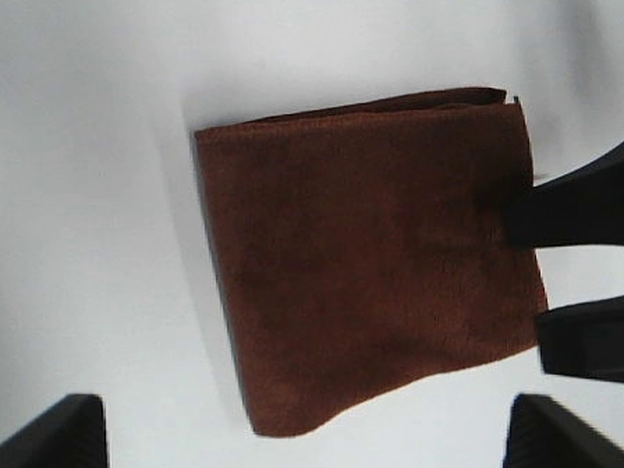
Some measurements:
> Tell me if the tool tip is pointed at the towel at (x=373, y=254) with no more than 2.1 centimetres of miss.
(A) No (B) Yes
(A) No
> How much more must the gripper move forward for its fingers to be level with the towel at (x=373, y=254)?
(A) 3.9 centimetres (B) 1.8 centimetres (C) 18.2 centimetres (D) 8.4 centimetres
(C) 18.2 centimetres
